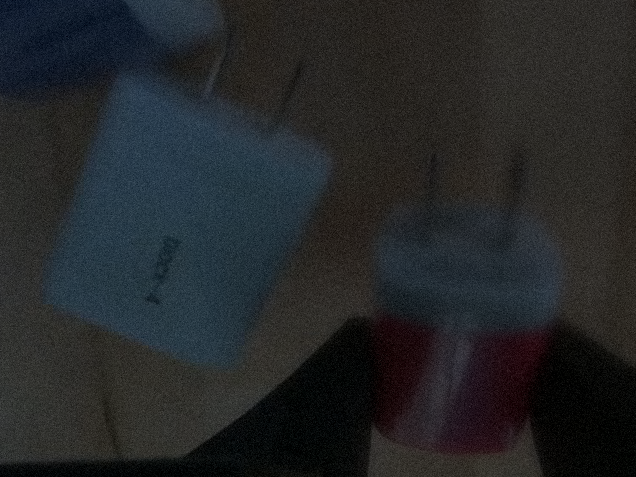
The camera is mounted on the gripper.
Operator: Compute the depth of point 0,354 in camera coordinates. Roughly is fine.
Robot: approximately 149 millimetres
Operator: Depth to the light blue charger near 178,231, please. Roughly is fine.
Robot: approximately 102 millimetres
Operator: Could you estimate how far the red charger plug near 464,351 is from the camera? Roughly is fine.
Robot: approximately 80 millimetres
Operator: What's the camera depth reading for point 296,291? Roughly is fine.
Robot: approximately 137 millimetres
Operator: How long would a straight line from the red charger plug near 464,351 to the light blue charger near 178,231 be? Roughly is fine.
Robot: approximately 54 millimetres
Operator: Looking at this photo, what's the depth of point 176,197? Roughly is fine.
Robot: approximately 100 millimetres
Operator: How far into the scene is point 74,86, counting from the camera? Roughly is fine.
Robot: approximately 99 millimetres
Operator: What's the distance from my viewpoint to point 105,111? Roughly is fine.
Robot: approximately 96 millimetres
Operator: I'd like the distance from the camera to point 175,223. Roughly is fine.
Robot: approximately 102 millimetres
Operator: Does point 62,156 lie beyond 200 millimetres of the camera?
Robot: no
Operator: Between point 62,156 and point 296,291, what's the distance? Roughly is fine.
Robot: approximately 58 millimetres
